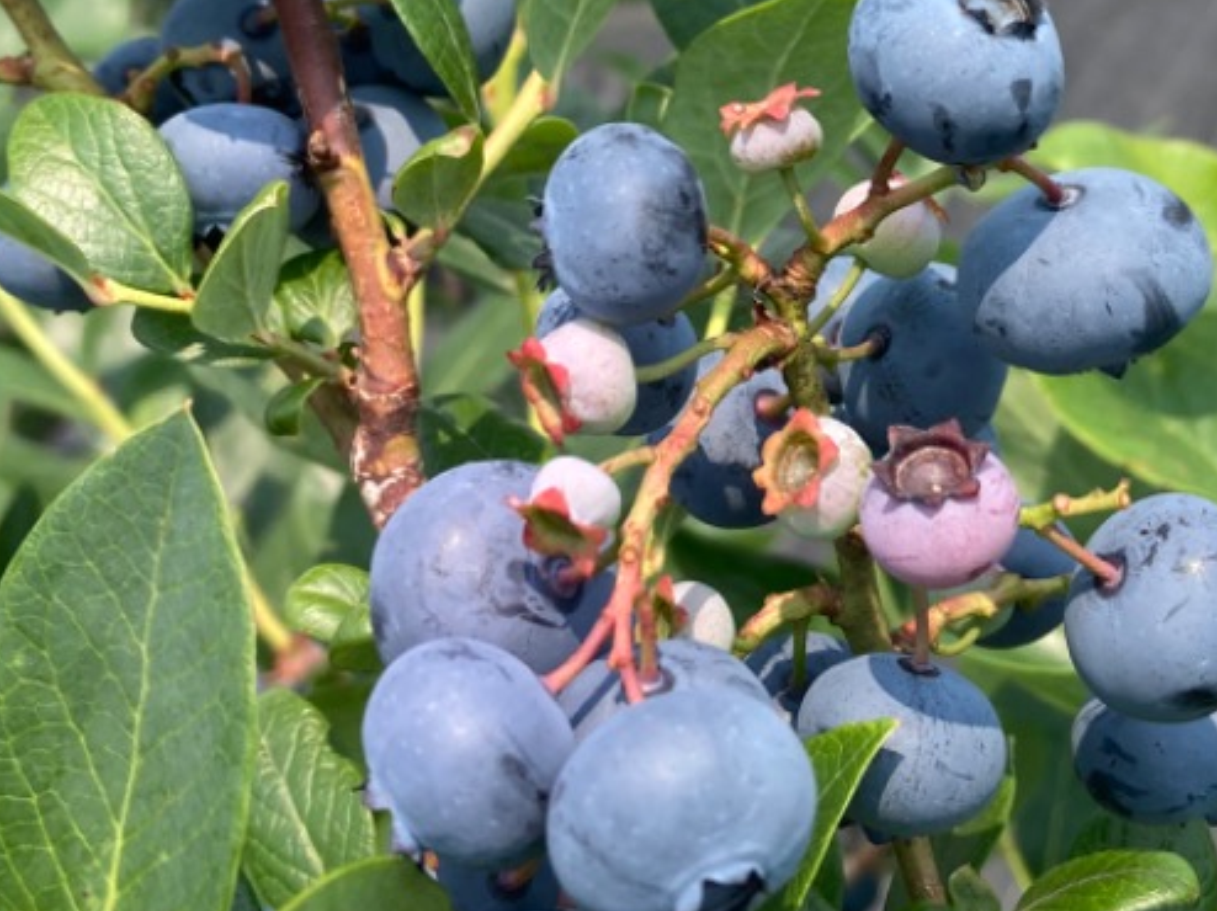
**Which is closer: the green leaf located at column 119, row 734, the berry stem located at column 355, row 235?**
The green leaf.

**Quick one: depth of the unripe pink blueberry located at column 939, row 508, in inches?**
8.9 inches.

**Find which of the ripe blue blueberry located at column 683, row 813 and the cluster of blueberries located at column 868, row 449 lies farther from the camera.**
The cluster of blueberries.

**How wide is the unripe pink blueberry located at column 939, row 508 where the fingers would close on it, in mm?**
10 millimetres.

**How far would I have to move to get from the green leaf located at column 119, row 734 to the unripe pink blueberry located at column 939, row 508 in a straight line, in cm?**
5.4 centimetres.

